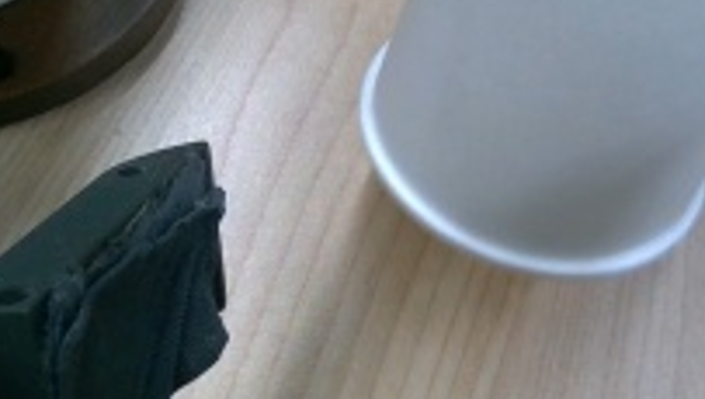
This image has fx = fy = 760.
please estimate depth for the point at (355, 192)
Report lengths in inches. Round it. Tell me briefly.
The point at (355, 192) sits 7 in from the camera.
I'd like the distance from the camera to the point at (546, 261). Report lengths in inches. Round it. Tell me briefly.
The distance between the lens and the point at (546, 261) is 6 in.
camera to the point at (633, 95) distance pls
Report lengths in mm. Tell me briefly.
Seen from the camera, the point at (633, 95) lies at a depth of 112 mm.
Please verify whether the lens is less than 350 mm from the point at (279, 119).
yep
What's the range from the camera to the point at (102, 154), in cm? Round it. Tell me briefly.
The point at (102, 154) has a depth from the camera of 17 cm.
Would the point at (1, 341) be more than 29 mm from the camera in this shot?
yep
